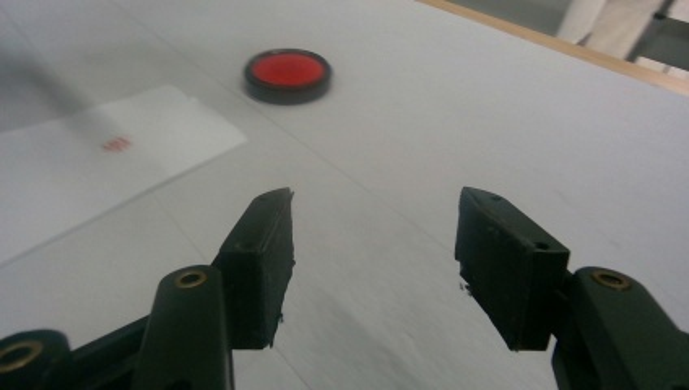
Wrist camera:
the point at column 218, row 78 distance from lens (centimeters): 28.2
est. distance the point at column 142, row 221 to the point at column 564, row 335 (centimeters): 18.3
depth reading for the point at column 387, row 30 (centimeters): 37.2
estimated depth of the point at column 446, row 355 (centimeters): 14.1
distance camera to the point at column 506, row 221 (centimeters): 7.8
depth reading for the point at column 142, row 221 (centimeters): 17.9
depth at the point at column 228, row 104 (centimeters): 25.7
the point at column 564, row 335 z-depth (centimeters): 6.7
